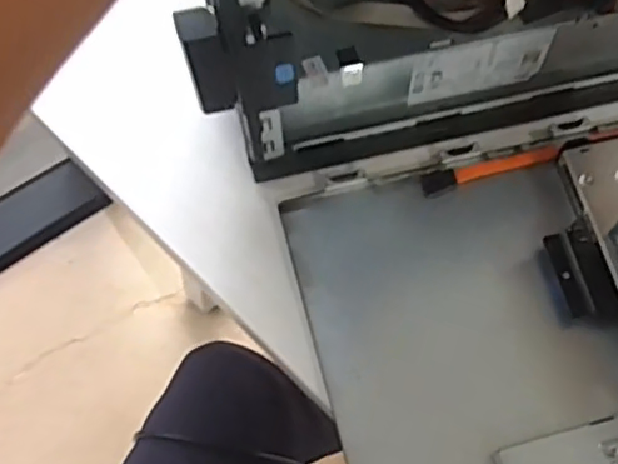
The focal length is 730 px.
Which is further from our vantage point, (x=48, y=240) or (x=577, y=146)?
(x=48, y=240)

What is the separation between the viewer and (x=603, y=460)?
1.112 ft

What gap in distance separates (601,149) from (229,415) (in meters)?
0.382

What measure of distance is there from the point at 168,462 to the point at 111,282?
2.159 feet

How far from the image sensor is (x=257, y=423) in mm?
631

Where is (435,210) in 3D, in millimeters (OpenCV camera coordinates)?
(74, -12, 415)

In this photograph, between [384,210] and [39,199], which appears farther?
[39,199]

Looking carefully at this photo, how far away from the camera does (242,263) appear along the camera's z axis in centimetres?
41.2

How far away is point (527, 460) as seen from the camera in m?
0.349

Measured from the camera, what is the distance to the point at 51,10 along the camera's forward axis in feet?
0.422

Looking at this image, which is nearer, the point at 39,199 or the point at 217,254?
the point at 217,254

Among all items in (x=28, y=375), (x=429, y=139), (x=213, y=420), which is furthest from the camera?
(x=28, y=375)

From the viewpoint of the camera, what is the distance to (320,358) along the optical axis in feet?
1.245

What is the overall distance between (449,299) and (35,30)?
30.7cm

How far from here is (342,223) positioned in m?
0.412

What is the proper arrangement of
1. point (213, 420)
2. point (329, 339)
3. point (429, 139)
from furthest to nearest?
point (213, 420) → point (429, 139) → point (329, 339)

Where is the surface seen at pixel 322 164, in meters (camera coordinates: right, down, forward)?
(0.009, -0.038, 0.420)

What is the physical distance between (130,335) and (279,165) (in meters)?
0.843

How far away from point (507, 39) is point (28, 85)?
0.989ft

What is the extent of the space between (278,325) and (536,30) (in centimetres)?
20.9

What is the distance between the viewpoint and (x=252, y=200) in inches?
16.74

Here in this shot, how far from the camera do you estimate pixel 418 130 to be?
419 millimetres

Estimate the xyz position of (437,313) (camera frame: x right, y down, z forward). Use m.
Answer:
(0.071, 0.045, 0.395)
